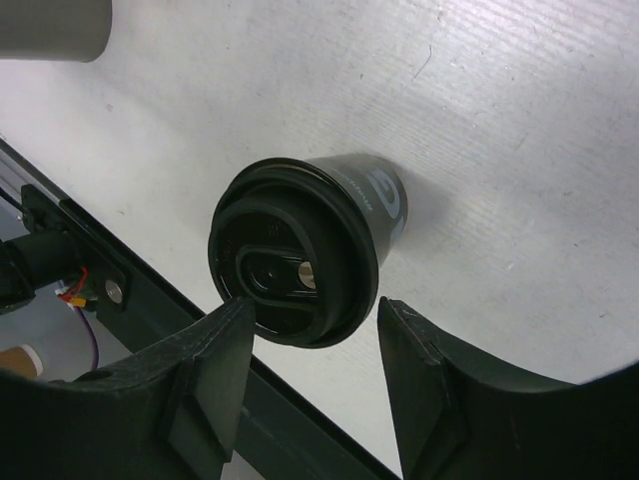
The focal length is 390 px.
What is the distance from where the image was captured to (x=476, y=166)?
220 millimetres

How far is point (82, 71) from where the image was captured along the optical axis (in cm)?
36.4

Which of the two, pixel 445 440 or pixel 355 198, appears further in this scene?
pixel 355 198

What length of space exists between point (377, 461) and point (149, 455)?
33.5cm

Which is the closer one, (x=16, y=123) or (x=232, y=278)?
(x=232, y=278)

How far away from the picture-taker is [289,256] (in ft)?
0.55

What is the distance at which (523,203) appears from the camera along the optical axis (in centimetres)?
21.4

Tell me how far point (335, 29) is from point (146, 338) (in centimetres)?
40.1

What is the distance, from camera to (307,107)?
261 millimetres

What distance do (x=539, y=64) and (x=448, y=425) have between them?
188mm

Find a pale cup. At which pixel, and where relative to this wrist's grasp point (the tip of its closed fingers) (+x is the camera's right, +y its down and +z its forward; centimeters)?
(50,24), offset (-19.9, -18.1, 14.5)

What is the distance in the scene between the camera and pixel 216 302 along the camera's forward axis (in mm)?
379

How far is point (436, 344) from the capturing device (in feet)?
0.30

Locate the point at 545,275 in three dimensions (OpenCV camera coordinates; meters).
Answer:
(0.129, 0.021, 0.221)

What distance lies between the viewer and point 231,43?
27.3 centimetres

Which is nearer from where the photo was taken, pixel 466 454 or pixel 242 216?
pixel 466 454

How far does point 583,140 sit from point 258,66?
0.20 meters

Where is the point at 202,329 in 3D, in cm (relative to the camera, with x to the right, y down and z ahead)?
(-3.0, 2.4, 10.3)
